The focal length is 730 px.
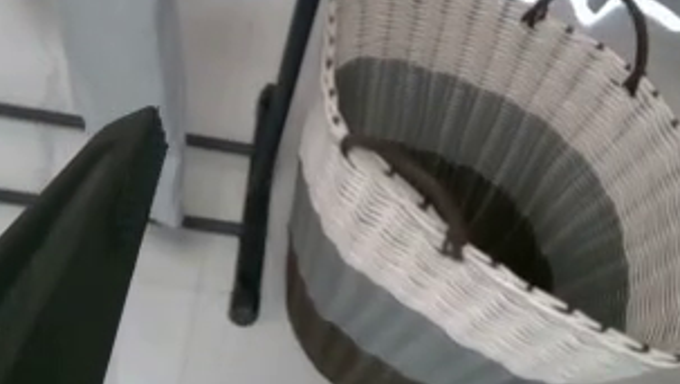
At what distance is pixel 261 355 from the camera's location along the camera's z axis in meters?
0.991

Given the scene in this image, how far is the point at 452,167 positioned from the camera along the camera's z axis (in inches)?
40.35

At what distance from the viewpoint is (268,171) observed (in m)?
1.047

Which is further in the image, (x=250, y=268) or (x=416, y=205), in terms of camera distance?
(x=250, y=268)

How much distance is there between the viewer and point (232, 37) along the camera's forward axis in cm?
127.0

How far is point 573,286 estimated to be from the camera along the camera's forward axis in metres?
0.901

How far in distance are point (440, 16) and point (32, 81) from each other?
2.156ft

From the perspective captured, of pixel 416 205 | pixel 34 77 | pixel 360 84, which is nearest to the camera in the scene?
pixel 416 205

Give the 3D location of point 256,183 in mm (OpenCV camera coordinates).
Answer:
(-117, -14, 1055)

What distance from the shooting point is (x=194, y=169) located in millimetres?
1108

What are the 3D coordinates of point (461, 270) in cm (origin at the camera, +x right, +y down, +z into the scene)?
(10.7, 6.8, 63.8)

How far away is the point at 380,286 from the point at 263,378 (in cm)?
32.0

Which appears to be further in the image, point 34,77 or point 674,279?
point 34,77

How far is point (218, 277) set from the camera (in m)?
1.038

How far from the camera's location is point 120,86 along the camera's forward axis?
73.9cm

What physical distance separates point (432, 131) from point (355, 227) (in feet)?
1.106

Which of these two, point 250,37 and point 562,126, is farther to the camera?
point 250,37

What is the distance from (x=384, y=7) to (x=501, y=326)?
15.81 inches

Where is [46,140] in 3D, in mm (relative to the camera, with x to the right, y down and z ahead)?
(-429, -77, 1090)

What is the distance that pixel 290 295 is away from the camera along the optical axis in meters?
0.963

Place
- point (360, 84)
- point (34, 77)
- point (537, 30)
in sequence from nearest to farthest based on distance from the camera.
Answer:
point (537, 30)
point (360, 84)
point (34, 77)

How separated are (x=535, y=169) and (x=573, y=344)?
34.6 cm

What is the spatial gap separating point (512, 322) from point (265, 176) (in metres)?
0.495
